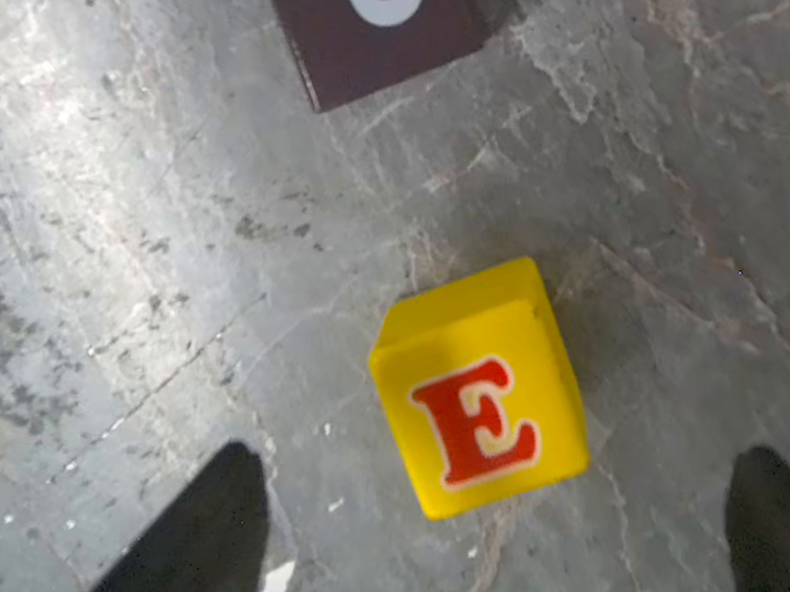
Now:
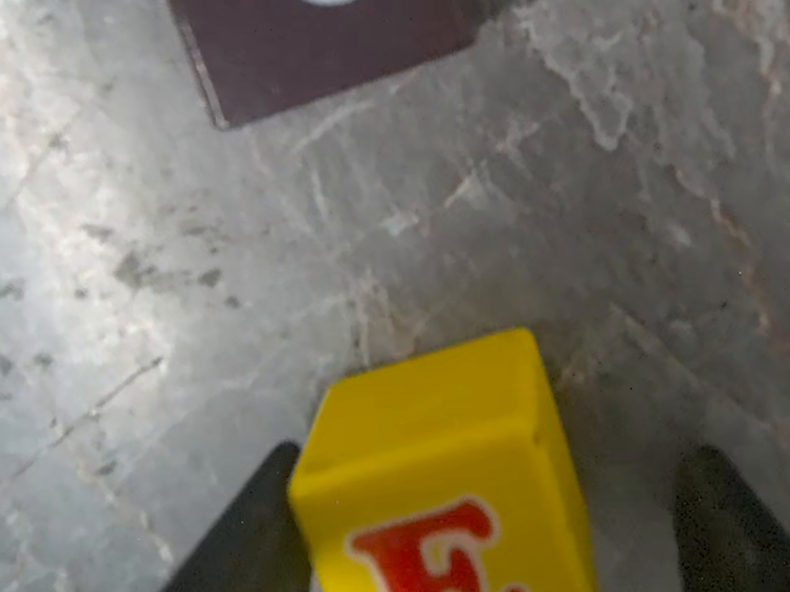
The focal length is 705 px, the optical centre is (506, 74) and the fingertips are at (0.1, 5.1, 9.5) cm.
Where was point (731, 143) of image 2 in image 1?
[668, 113]
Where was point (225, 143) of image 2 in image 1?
[312, 131]
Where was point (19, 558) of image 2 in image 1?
[161, 454]
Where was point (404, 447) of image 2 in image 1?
[446, 325]
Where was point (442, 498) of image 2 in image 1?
[473, 358]
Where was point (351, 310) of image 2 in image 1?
[403, 250]
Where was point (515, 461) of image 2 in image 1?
[521, 329]
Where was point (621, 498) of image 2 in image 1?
[607, 386]
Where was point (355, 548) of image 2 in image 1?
[414, 398]
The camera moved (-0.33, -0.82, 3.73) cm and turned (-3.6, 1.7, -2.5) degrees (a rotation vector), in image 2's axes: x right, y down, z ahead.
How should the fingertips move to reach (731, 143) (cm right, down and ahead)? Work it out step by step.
Same point in image 1: (668, 113)
Lens distortion: small
Without the rotation = (668, 113) rotated by (3.6, -1.7, 2.5) degrees = (645, 75)
Parallax in x = 645 - 731 = -86 px
Pixels from centre = 645 - 506 = 139 px
Depth = (focal length · move right - pixels from centre · move ahead) / parallax = (705 · (-0.33) - 139 · 3.73) / (-86) = (-232.65 - 518.47) / (-86) = -751.12 / (-86) = 8.7 cm
Right of the camera = (x - centre x) · depth / focal length = (731 - 506) · 8.7 / 705 = 2.8 cm
Down from the camera = (y - centre y) · depth / focal length = (143 - 74) · 8.7 / 705 = 0.9 cm
Offset = (right, down, depth) - fingertips = (2.8, 0.9, 8.7) - (0.1, 5.1, 9.5) = (2.7, -4.2, -0.8) cm
If I closed now, would that point be between the fingertips? no
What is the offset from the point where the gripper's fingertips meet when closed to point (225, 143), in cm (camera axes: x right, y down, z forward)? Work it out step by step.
Same point in image 1: (312, 131)
Lens distortion: small
Without the rotation = (312, 131) rotated by (3.6, -1.7, 2.5) degrees = (289, 78)
Parallax in y = 78 - 143 = -65 px
Pixels from centre = 78 - 74 = 4 px
Depth = (focal length · move down - pixels from centre · move ahead) / parallax = (705 · (-0.82) - 4 · 3.73) / (-65) = (-578.1 - 14.92) / (-65) = -593.02 / (-65) = 9.1 cm
Right of the camera = (x - centre x) · depth / focal length = (225 - 506) · 9.1 / 705 = -3.6 cm
Down from the camera = (y - centre y) · depth / focal length = (143 - 74) · 9.1 / 705 = 0.9 cm
Offset = (right, down, depth) - fingertips = (-3.6, 0.9, 9.1) - (0.1, 5.1, 9.5) = (-3.7, -4.2, -0.4) cm
If I closed now, would that point be between the fingertips? no
